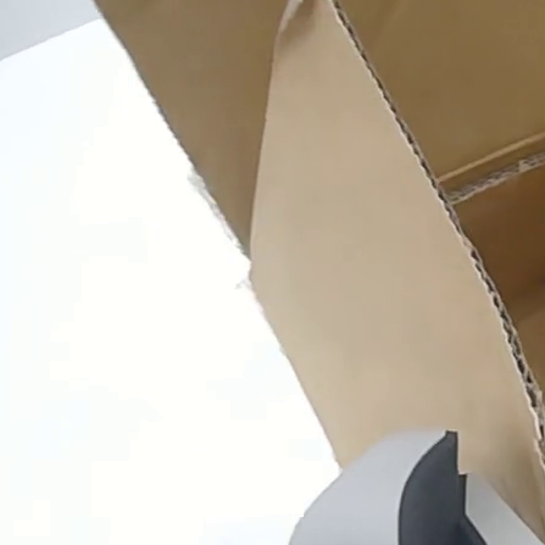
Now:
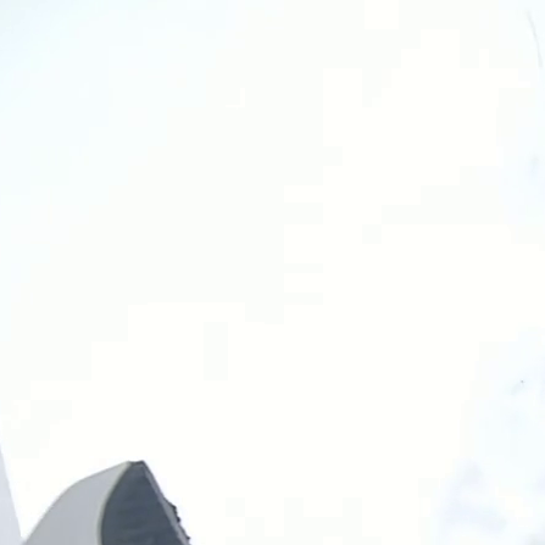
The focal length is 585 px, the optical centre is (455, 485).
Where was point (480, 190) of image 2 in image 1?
[194, 462]
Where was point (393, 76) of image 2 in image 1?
[128, 401]
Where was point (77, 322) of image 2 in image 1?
out of view
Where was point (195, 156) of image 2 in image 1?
[1, 465]
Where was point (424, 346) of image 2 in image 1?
out of view
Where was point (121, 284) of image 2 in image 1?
out of view
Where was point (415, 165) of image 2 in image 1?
[151, 452]
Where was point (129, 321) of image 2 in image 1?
out of view
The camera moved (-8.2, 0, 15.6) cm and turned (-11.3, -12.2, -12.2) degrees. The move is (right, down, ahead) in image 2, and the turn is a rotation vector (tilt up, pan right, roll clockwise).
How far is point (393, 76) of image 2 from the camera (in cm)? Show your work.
Same point in image 1: (128, 401)
Lens distortion: too large to triangulate
Estimated depth ≈ 22.8 cm
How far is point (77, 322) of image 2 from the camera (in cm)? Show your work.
Same point in image 1: out of view, so can't triangulate
Estimated depth ≈ 26.2 cm
